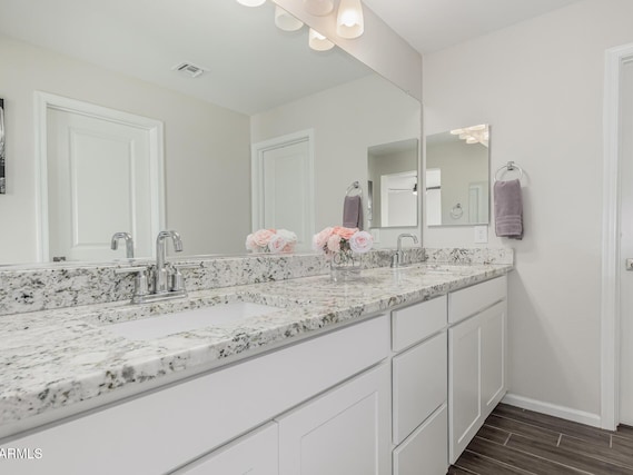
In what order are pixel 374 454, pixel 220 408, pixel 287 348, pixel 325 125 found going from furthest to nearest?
1. pixel 325 125
2. pixel 374 454
3. pixel 287 348
4. pixel 220 408

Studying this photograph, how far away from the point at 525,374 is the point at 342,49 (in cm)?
215

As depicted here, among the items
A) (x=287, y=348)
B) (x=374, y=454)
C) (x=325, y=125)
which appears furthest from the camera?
(x=325, y=125)

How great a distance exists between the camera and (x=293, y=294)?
1.17 meters

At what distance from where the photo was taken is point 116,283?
3.40ft

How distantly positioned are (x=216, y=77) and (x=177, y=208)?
1.74ft

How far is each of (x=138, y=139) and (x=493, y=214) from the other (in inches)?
78.4

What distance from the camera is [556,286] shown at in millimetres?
2038

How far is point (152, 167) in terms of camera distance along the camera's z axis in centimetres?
119

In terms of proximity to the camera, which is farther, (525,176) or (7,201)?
(525,176)

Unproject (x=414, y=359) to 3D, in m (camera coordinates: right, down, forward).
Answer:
(0.33, 0.42, 1.23)

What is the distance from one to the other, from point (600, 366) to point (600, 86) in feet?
4.89

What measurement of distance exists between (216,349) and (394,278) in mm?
1122

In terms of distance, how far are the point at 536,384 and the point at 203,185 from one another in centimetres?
217

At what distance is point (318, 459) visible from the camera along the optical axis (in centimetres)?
84

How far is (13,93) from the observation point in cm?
90

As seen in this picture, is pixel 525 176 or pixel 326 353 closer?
pixel 326 353

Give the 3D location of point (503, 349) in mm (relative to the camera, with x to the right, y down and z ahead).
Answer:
(1083, 651, 2080)

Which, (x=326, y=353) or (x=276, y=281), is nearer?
(x=326, y=353)

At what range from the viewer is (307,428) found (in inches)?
31.9

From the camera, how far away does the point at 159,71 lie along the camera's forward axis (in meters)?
1.19

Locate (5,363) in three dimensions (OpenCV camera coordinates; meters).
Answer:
(-0.46, 0.18, 0.53)

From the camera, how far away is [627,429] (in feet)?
6.15
